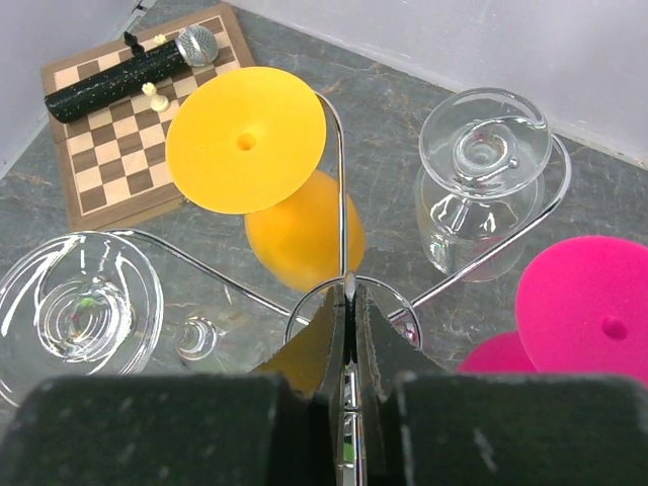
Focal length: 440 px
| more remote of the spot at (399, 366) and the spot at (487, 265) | the spot at (487, 265) |
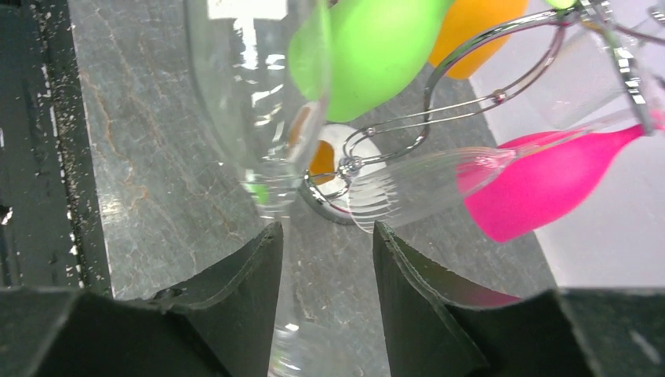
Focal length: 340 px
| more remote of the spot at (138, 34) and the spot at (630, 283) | the spot at (630, 283) |
